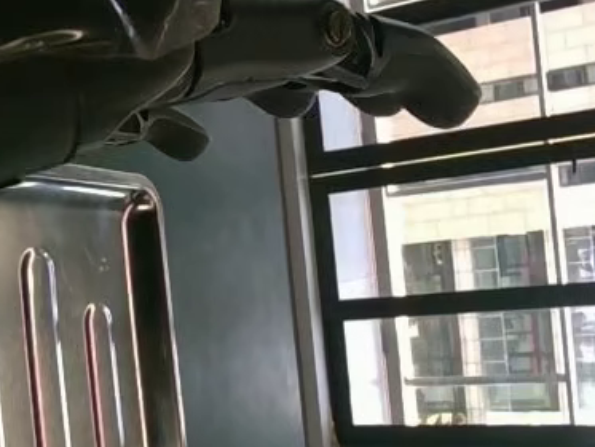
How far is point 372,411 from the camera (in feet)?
9.988

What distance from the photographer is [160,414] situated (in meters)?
0.384

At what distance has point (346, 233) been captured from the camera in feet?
10.247

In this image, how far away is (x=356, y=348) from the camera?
10.126 feet
